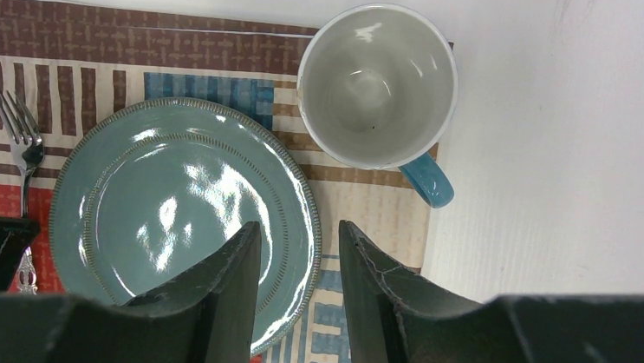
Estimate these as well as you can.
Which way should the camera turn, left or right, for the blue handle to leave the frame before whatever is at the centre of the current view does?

left

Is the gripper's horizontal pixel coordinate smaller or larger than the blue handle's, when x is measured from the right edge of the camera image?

larger

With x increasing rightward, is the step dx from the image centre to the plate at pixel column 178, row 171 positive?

no

